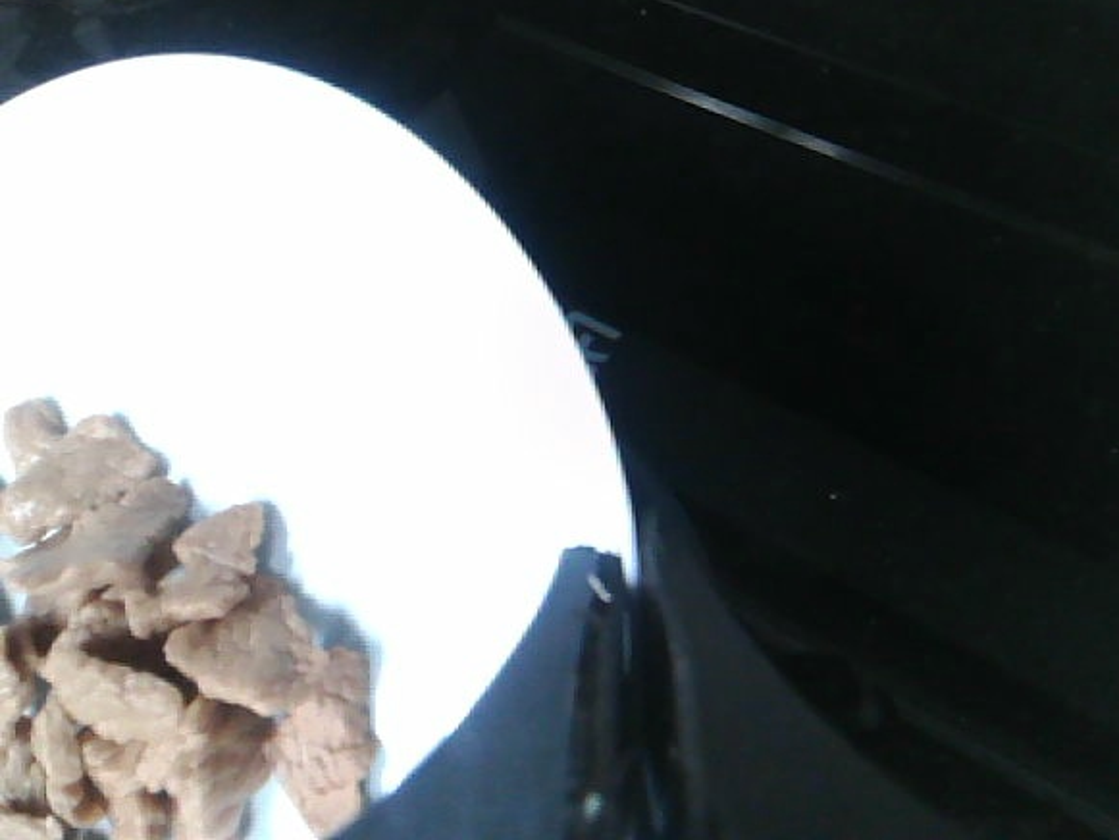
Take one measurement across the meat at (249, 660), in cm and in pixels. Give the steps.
Real size ≈ 1.7 cm
Edge pixels: (223, 619), (283, 711)
Apparent size = √((283 − 223)² + (711 − 619)²) = 110 px
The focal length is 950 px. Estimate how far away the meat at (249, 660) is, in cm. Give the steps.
Distance = focal length × real size / apparent size = 950 × 1.7 / 110 = 14.7 cm
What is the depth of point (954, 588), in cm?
18.3
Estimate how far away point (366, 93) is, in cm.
25.0
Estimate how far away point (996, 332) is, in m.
0.198
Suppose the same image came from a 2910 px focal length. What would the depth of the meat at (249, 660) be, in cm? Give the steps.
Distance = focal length × real size / apparent size = 2910 × 1.7 / 110 = 45.0 cm
